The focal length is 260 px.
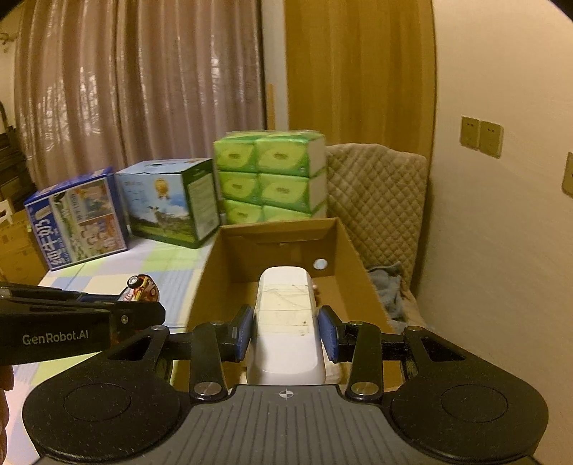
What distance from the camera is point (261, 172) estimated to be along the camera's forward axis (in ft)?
1.960

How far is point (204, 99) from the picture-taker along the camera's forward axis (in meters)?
1.300

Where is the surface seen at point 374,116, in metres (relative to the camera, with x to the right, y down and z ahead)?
(0.267, -0.397, 0.710)

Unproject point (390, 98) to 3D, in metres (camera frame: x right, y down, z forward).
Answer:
(0.323, -0.459, 0.684)

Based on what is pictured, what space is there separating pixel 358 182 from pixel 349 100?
24.9 cm

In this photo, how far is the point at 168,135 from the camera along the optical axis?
1.411m

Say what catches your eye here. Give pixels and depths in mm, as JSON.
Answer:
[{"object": "blue printed box", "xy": [77, 223], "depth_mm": 549}, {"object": "long white plastic block", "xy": [286, 322], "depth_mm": 133}]

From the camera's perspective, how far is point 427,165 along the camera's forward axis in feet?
2.495

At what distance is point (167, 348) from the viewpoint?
81mm

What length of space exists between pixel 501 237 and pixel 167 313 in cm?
81.1

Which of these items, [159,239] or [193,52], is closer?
[159,239]

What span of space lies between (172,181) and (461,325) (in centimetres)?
94.8

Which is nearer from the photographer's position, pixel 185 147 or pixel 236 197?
pixel 236 197

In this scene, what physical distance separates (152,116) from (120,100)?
23.3cm

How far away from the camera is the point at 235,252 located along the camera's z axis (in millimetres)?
488

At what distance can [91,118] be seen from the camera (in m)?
1.204

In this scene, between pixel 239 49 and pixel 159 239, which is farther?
pixel 239 49

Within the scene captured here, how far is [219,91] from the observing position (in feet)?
4.150
